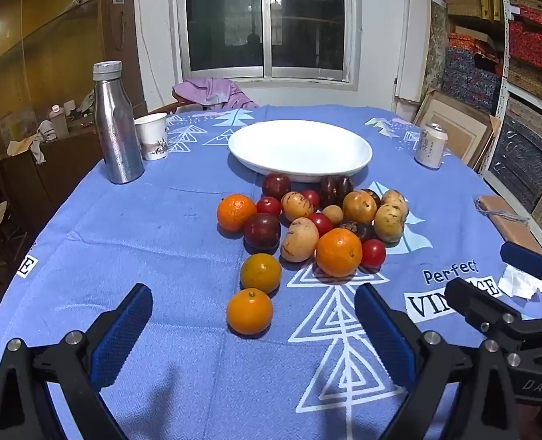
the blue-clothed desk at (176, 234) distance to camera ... 28.3 cm
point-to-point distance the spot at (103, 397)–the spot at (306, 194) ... 31.5 cm
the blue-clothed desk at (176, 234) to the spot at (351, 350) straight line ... 23.0 cm
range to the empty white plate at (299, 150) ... 45.8 cm
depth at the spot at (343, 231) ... 23.0 cm
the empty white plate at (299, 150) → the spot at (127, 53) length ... 127.0 cm
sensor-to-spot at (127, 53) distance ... 96.6 cm
